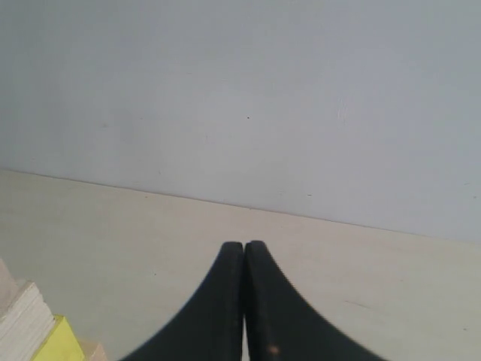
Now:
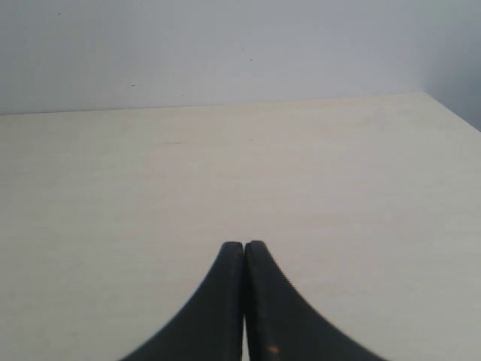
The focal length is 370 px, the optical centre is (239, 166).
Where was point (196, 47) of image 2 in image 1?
[399, 173]
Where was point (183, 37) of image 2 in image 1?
[385, 160]
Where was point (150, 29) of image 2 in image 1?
[346, 147]
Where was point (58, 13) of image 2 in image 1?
[247, 119]
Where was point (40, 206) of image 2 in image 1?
out of view
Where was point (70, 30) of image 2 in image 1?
[255, 135]
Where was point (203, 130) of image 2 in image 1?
[392, 286]
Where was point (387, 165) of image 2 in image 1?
out of view
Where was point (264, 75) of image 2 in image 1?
out of view
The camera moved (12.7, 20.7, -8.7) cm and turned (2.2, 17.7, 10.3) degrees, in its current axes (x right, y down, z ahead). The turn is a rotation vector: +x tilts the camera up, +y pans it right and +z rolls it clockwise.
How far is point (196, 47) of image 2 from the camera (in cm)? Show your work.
In image 1: (399, 173)
Lens distortion: small
With the camera's turn undone = (399, 173) rotated by (-2.2, -17.7, -10.3) degrees = (276, 169)
Shift in y = 169 - 47 = 122 px
Pixels from centre = 169 - 166 = 3 px
Depth = (focal length * move down - pixels from centre * move ahead) / shift = (370 * 20.7 - 3 * (-8.7)) / 122 = (7659 - (-26.1)) / 122 = 7685.1 / 122 = 63.0 cm
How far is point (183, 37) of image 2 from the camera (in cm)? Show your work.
In image 1: (385, 160)
Lens distortion: small
With the camera's turn undone = (385, 160) rotated by (-2.2, -17.7, -10.3) degrees = (262, 160)
Shift in y = 160 - 37 = 123 px
Pixels from centre = 160 - 166 = -6 px
Depth = (focal length * move down - pixels from centre * move ahead) / shift = (370 * 20.7 - (-6) * (-8.7)) / 123 = (7659 - 52.2) / 123 = 7606.8 / 123 = 61.8 cm
